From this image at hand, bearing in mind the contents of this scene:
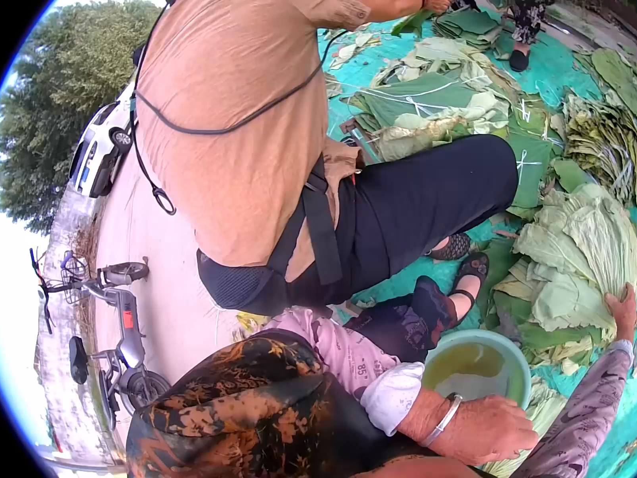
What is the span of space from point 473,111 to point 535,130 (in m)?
0.489

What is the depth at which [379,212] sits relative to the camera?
0.324 m

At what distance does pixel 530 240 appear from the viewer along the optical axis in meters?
0.403

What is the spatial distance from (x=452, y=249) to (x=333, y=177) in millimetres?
475

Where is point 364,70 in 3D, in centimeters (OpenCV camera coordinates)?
(21.7, -88.5, 103.9)

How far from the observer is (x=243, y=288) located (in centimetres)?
33.7

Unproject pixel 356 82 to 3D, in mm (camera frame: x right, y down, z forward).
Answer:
(170, -787, 1032)

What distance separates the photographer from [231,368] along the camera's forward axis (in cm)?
17.5

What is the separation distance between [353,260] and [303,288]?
8.0 centimetres

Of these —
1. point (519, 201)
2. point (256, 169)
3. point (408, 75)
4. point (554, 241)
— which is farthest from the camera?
point (408, 75)

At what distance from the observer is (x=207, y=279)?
390mm

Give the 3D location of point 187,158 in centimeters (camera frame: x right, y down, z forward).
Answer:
(-15.5, -9.3, 24.6)

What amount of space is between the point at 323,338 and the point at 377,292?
19.57 inches

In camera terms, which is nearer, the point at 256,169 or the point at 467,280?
the point at 256,169

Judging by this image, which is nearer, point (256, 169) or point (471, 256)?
point (256, 169)

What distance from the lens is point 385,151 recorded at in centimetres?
38.1

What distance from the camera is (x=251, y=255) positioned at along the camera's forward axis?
11.76 inches

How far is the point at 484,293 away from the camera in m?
0.554

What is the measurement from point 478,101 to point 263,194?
0.530m

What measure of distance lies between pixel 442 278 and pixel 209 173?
64.4 cm

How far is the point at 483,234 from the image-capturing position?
1.973 feet

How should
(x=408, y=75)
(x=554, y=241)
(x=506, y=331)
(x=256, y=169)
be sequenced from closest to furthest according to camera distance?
1. (x=256, y=169)
2. (x=554, y=241)
3. (x=506, y=331)
4. (x=408, y=75)

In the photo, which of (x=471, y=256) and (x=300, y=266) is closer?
(x=300, y=266)
